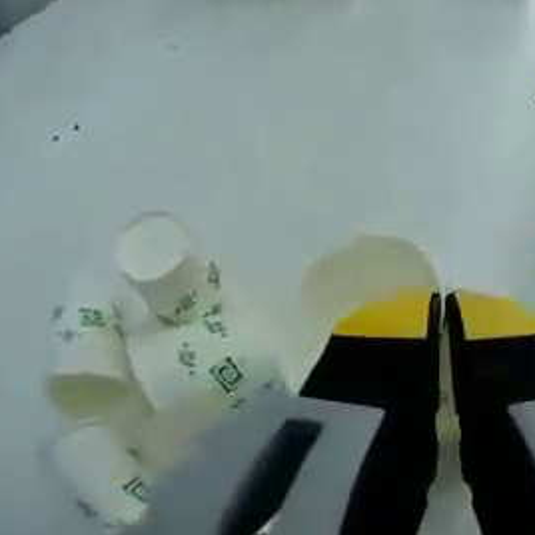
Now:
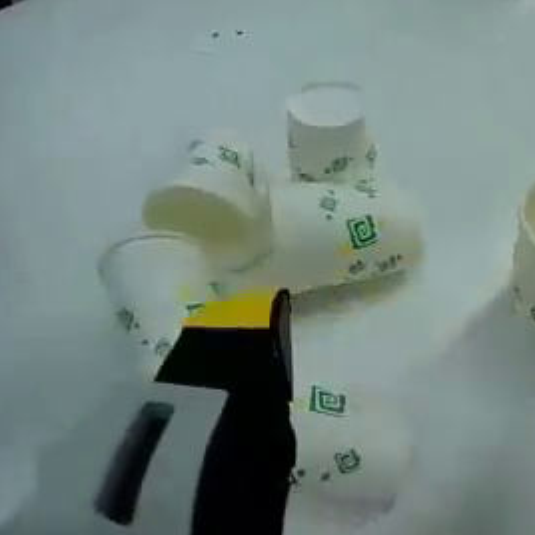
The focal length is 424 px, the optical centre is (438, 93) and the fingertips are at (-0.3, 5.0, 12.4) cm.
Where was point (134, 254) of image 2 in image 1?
[62, 452]
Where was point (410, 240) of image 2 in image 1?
[272, 370]
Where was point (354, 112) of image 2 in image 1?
[178, 252]
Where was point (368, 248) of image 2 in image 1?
[239, 388]
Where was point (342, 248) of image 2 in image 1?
[216, 395]
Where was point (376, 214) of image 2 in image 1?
[234, 354]
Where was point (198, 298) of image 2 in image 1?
[126, 477]
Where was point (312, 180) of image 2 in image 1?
[170, 323]
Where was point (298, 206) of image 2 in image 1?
[161, 368]
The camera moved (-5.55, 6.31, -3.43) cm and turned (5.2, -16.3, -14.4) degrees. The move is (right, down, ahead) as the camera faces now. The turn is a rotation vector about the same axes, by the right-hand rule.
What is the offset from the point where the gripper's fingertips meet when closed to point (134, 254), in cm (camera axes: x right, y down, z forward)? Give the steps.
In image 1: (62, 452)
Lens distortion: too large to triangulate
Estimated depth ≈ 15.7 cm
Right of the camera ≈ -14.9 cm
Down from the camera ≈ 7.9 cm
From the fingertips = (right, down, depth) - fingertips = (-14.9, 7.9, 15.7) - (-0.3, 5.0, 12.4) = (-14.6, 2.9, 3.3) cm
Would closing now pinch that exact spot? no
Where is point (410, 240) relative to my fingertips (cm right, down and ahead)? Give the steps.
In image 1: (272, 370)
Lens distortion: too large to triangulate
Estimated depth ≈ 22.8 cm
Right of the camera ≈ -1.6 cm
Down from the camera ≈ 8.3 cm
From the fingertips = (right, down, depth) - fingertips = (-1.6, 8.3, 22.8) - (-0.3, 5.0, 12.4) = (-1.3, 3.3, 10.4) cm
Would closing now pinch that exact spot? no
